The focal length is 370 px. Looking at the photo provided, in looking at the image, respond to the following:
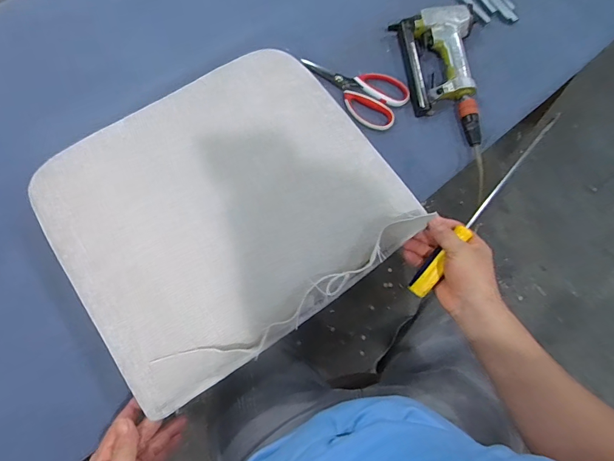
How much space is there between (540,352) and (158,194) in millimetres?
489

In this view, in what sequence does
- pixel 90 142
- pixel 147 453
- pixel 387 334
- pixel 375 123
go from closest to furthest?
pixel 147 453 → pixel 90 142 → pixel 375 123 → pixel 387 334

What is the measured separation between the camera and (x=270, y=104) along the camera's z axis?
1.719 feet

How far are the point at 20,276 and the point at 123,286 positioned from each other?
0.623 ft

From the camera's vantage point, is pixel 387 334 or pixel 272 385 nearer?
pixel 272 385

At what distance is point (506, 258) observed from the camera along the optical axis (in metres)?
1.273

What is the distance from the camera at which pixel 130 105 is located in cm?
60.1

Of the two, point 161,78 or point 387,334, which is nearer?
point 161,78

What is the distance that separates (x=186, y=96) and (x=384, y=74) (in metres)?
0.323

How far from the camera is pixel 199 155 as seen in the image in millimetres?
491

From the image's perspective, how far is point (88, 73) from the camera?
592 millimetres

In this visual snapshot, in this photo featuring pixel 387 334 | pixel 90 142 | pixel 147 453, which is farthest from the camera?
pixel 387 334

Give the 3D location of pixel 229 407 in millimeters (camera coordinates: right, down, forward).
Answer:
(-112, 255, 527)

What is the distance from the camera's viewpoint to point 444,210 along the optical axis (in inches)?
53.38

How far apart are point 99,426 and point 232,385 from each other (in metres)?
0.182

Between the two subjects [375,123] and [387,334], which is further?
[387,334]

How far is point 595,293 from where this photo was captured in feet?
4.143

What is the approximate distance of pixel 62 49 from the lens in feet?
1.914

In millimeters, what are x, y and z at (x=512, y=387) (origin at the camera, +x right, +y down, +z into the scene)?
(233, 178, 433)

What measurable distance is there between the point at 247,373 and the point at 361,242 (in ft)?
0.895

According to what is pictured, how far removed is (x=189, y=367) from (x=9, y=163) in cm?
42.4

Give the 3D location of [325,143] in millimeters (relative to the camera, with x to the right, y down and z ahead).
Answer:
(24, -119, 511)

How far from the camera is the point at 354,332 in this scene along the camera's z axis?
1.203 metres
